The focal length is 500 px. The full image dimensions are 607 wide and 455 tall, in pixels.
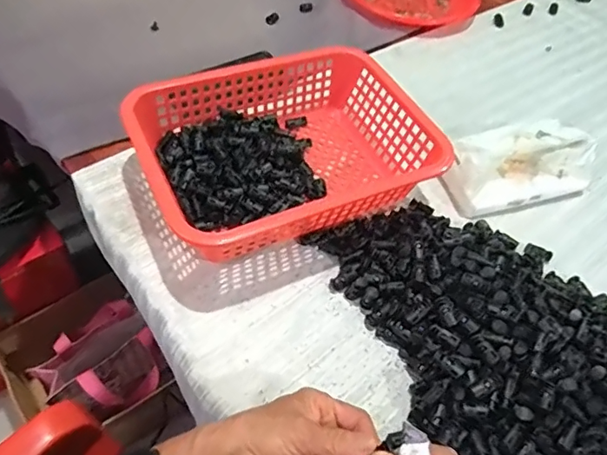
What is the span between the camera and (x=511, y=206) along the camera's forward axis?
57.3 centimetres

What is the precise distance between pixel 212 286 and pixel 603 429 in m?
0.341

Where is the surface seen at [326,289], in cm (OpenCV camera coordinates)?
(2.2, 6.0, 49.2)

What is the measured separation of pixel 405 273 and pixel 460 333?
7.4 centimetres

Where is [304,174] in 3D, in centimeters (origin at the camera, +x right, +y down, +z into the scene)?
(0.1, -5.9, 55.8)

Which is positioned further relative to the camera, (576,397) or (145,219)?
(145,219)

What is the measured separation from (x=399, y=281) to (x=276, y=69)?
0.274m

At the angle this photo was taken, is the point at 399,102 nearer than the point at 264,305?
No

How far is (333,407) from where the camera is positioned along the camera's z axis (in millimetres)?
384

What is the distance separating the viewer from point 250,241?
1.563ft

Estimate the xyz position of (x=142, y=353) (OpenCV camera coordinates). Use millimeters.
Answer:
(-253, 199, 779)

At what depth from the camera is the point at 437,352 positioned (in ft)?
1.462

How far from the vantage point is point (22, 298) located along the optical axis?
73.0 centimetres

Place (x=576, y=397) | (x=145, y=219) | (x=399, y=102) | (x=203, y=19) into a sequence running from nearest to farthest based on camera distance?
(x=576, y=397)
(x=145, y=219)
(x=399, y=102)
(x=203, y=19)

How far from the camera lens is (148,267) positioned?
0.476 metres

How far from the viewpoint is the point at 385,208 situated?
0.551m

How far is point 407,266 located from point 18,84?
1.643ft

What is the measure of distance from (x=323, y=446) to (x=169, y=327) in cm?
17.6

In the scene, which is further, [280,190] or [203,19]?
[203,19]

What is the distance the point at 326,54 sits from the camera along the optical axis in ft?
1.931

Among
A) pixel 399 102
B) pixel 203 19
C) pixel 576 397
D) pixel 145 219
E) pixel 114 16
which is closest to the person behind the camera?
pixel 576 397

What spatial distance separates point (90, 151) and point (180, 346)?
9.98 inches

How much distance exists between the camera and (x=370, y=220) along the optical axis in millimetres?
532
